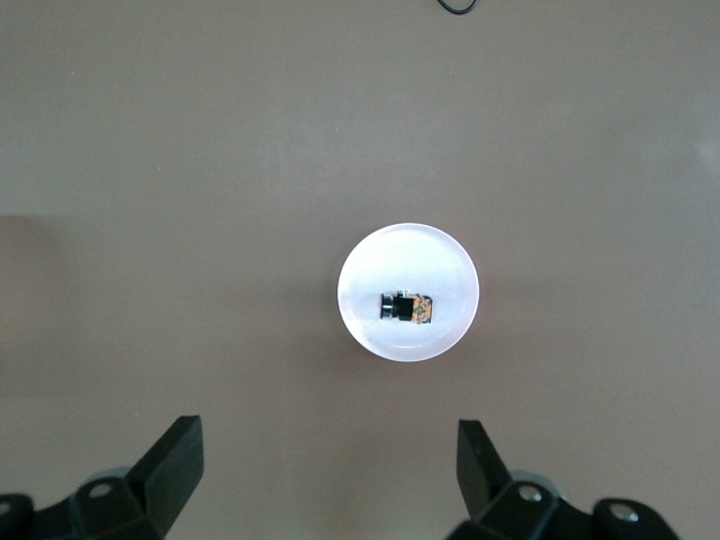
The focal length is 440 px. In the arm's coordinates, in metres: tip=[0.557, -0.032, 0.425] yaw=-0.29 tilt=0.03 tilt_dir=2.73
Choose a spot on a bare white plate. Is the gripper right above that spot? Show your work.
Bare white plate: at (413, 258)
Going straight down, the gripper lands at: (361, 281)
Gap right in the image ≈ 0.069 m
Gap up in the image ≈ 0.030 m
Image right, in the arm's axes = (cos(yaw), sin(yaw)) = (cos(-0.29), sin(-0.29)) = (0.958, -0.286)
Image up, in the arm's axes = (-sin(yaw), cos(yaw)) = (0.286, 0.958)
Move = gap right · image right + gap up · image up = 0.069 · (0.958, -0.286) + 0.030 · (0.286, 0.958) = (0.075, 0.009) m
Target = tip + move = (0.557, -0.032) + (0.075, 0.009) = (0.632, -0.023) m
Length of the move = √(0.075² + 0.009²) = 0.076 m
Lined up (within 0.02 m)? 0.076 ≥ 0.02, so no
